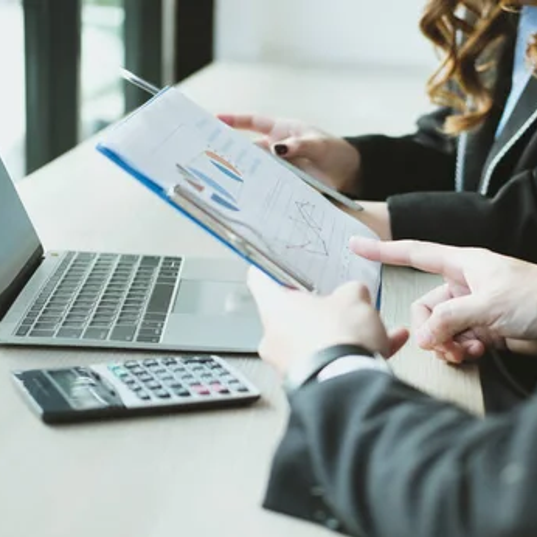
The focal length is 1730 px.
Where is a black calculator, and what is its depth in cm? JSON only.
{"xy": [135, 387], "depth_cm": 136.5}
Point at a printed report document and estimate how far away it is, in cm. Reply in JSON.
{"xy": [241, 194], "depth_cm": 139.1}
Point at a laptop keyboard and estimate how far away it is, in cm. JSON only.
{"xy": [104, 298], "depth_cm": 154.1}
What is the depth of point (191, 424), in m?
1.34
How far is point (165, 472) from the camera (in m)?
1.27
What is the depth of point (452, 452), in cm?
103.4
